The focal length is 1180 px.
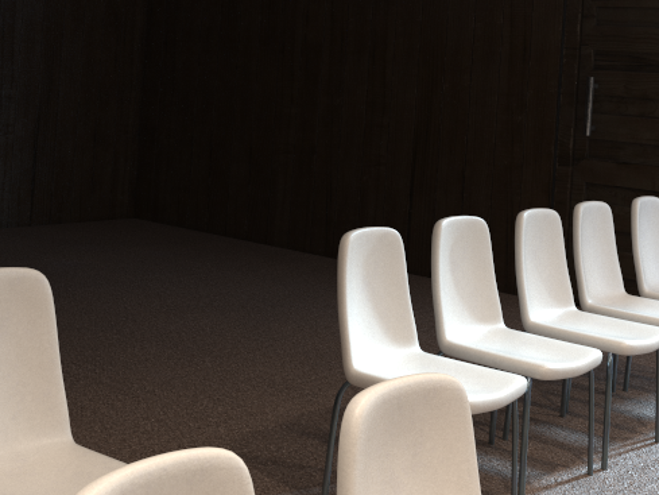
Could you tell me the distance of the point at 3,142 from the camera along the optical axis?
8.97 metres

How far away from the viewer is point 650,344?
480 centimetres

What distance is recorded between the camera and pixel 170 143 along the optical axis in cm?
991

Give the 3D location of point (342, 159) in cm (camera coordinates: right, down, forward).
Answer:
(10, -65, 886)

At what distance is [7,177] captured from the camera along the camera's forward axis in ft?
29.7

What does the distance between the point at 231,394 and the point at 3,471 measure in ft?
8.07

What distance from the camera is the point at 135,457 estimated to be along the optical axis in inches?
171

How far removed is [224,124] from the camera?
9.54 m

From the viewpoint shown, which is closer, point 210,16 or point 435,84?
point 435,84

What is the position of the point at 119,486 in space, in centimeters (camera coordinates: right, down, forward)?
(-27, 30, 157)

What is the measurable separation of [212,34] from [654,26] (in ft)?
12.0

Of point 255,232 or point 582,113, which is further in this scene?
point 255,232

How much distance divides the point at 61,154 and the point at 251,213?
1.62 metres

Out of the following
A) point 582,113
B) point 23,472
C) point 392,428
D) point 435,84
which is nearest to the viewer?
point 392,428

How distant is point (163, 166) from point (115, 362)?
4.58 meters

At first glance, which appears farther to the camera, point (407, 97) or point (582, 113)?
point (407, 97)

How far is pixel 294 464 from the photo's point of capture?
4.44m

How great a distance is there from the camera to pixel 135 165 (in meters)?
10.2

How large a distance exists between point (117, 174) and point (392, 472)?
320 inches

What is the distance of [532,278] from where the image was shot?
16.6 feet

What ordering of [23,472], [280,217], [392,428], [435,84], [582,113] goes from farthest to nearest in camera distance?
[280,217] → [435,84] → [582,113] → [23,472] → [392,428]

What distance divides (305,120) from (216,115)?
92 cm

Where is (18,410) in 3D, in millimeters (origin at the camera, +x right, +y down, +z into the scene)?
(-753, 391, 2904)
